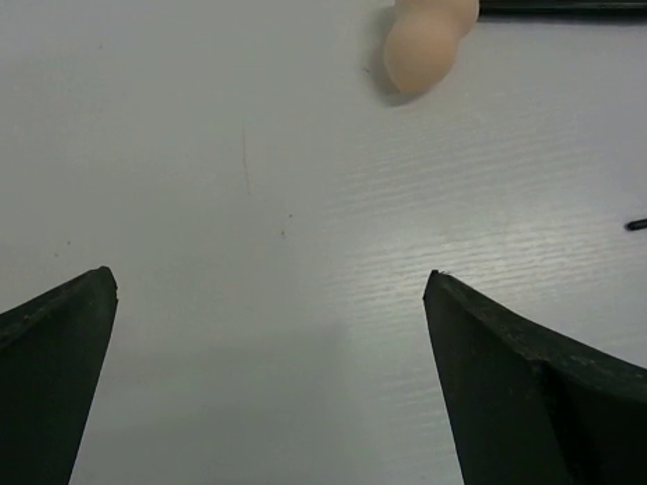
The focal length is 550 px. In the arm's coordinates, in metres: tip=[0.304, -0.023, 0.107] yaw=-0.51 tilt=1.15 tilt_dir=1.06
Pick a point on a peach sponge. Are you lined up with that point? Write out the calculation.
Peach sponge: at (428, 31)
Going straight down, the gripper lands at: (280, 317)
Gap right in the picture ≈ 0.068 m
Gap up in the picture ≈ 0.123 m
Picture right, in the arm's axes = (cos(yaw), sin(yaw)) = (cos(-0.51), sin(-0.51)) = (0.873, -0.488)
Picture up, in the arm's axes = (-sin(yaw), cos(yaw)) = (0.488, 0.873)
Move = gap right · picture right + gap up · picture up = 0.068 · (0.873, -0.488) + 0.123 · (0.488, 0.873) = (0.119, 0.074) m
Target = tip + move = (0.304, -0.023) + (0.119, 0.074) = (0.423, 0.051) m
Distance to move = √(0.119² + 0.074²) = 0.140 m
Lined up (within 0.02 m)? 0.140 ≥ 0.02, so no
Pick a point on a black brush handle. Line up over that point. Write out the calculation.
Black brush handle: at (601, 6)
Going straight down, the gripper lands at: (280, 317)
Gap right in the picture ≈ 0.165 m
Gap up in the picture ≈ 0.154 m
Picture right, in the arm's axes = (cos(yaw), sin(yaw)) = (cos(-0.51), sin(-0.51)) = (0.873, -0.488)
Picture up, in the arm's axes = (-sin(yaw), cos(yaw)) = (0.488, 0.873)
Move = gap right · picture right + gap up · picture up = 0.165 · (0.873, -0.488) + 0.154 · (0.488, 0.873) = (0.219, 0.054) m
Target = tip + move = (0.304, -0.023) + (0.219, 0.054) = (0.523, 0.031) m
Distance to move = √(0.219² + 0.054²) = 0.226 m
Lined up already (within 0.02 m)? 0.226 ≥ 0.02, so no
